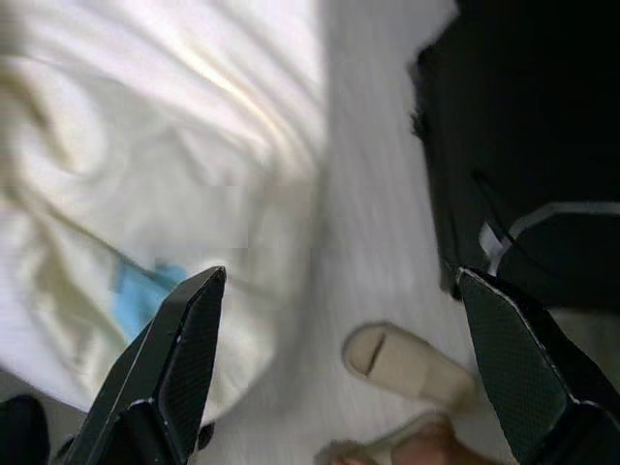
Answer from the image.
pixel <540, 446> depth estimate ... 2.8 inches.
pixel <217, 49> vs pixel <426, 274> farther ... Pixel <426, 274>.
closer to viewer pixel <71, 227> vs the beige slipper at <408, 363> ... Pixel <71, 227>.
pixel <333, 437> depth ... 26.3 inches.
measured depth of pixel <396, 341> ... 27.1 inches.
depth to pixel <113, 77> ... 7.8 inches.
